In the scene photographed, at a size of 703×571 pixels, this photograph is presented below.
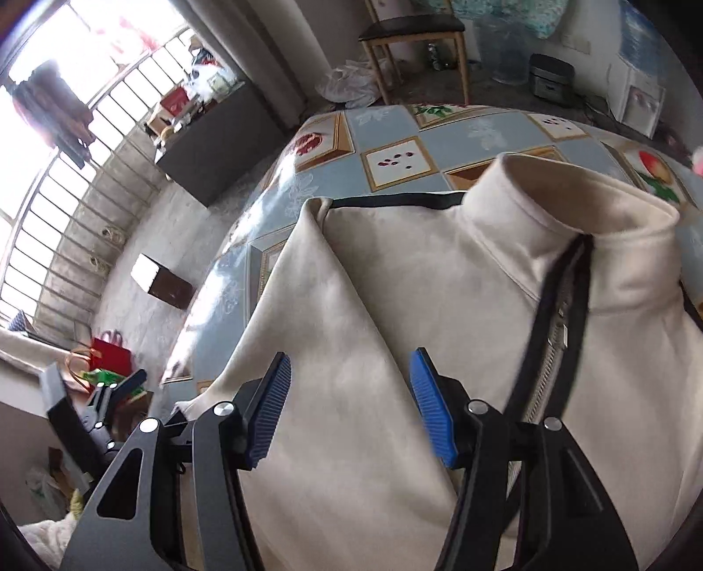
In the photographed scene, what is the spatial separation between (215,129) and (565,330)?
53.68 inches

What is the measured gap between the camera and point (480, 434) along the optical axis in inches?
2.46

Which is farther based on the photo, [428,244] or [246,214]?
[246,214]

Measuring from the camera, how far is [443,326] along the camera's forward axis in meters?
0.163

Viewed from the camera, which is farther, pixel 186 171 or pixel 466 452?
pixel 186 171

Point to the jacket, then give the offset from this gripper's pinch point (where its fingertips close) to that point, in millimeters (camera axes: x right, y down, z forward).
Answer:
(396, 308), offset (31, -25, 50)

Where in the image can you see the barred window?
(53, 145)

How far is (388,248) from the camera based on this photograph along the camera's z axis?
0.663ft

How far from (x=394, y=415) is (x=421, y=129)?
11.19 inches

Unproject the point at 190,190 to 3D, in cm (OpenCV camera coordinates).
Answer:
(-79.3, -50.3, 111.8)

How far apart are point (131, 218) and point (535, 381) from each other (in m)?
2.541

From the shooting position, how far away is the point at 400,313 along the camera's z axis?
17.7 centimetres

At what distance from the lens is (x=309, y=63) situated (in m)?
1.063

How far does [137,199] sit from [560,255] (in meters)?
2.526

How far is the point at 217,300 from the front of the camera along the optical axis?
260 millimetres

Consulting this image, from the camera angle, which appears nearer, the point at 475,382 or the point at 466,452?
the point at 466,452

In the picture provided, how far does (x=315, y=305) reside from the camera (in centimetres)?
19.7

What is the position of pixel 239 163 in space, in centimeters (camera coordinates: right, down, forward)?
(-55.4, -64.6, 117.7)

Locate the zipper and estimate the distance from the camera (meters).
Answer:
(558,334), 0.132 meters

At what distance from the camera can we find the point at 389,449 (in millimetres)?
135
